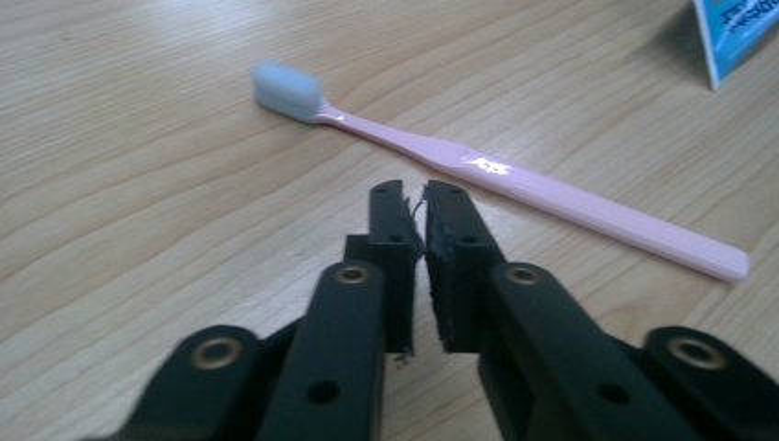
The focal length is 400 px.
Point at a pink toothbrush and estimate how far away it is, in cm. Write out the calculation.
Location: (515, 179)
Edges: (254, 78), (747, 275)
Span in pixels = √((747 - 254)² + (275 - 78)²) = 531 px
True span ≈ 18.9 cm
Distance from the camera = focal length × true span / span in pixels = 400 × 18.9 / 531 = 14.2 cm
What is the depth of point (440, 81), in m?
0.170
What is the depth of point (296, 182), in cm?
14.3
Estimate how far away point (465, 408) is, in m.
0.115
